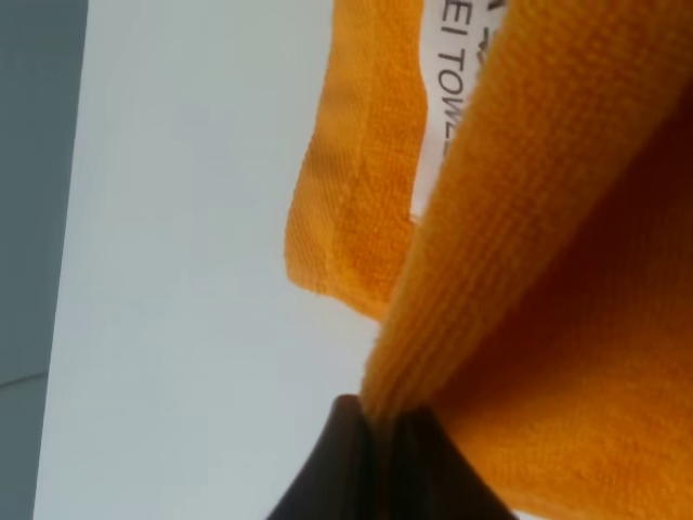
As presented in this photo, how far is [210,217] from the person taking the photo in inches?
9.01

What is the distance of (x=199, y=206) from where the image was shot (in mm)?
232

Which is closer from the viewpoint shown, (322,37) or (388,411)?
(388,411)

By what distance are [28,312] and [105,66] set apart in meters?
0.26

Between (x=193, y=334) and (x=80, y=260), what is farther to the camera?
(x=80, y=260)

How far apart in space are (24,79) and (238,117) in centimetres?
23.9

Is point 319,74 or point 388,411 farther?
point 319,74

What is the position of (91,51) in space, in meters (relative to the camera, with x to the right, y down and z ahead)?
(-0.098, -0.079, 0.257)

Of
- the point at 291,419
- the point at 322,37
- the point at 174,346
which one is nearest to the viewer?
the point at 322,37

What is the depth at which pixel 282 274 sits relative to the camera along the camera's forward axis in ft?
0.69

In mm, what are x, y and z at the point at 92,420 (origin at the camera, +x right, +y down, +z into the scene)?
(-114, 74, 298)

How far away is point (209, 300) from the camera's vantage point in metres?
0.24

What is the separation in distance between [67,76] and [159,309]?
0.22m

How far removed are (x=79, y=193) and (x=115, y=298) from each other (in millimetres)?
47

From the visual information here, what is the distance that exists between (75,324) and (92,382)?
0.03 meters

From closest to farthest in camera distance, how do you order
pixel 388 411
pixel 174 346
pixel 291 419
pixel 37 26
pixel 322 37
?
1. pixel 388 411
2. pixel 322 37
3. pixel 291 419
4. pixel 174 346
5. pixel 37 26

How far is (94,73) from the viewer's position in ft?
0.85

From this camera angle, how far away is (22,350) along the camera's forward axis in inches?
18.11

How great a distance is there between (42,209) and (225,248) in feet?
0.84

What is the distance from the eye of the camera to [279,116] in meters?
0.20

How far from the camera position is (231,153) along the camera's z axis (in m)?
0.22

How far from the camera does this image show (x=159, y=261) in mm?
251

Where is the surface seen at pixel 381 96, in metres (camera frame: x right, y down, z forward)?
(0.008, -0.037, 0.152)
